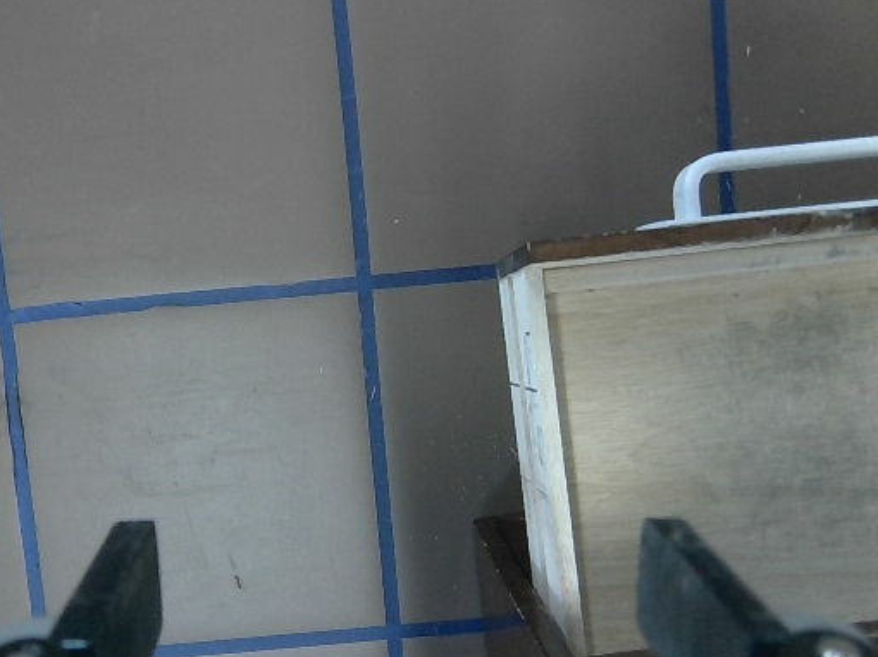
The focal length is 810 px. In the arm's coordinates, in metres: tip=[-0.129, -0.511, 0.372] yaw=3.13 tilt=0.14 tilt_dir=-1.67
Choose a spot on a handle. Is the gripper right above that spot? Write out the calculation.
Handle: at (853, 147)
Going straight down, the gripper lands at: (365, 356)
Error right in the image ~ 0.225 m
Error up in the image ~ 0.108 m
Image right, in the arm's axes = (cos(yaw), sin(yaw)) = (cos(3.13), sin(3.13)) = (-1.000, 0.012)
Image up, in the arm's axes = (-sin(yaw), cos(yaw)) = (-0.012, -1.000)
Move = error right * image right + error up * image up = 0.225 * (-1.000, 0.012) + 0.108 * (-0.012, -1.000) = (-0.226, -0.105) m
New position = tip + move = (-0.129, -0.511) + (-0.226, -0.105) = (-0.355, -0.616) m
Length of the move = sqrt((-0.226)**2 + (-0.105)**2) = 0.249 m
Lined up (within 0.02 m)? 0.249 >= 0.02, so no
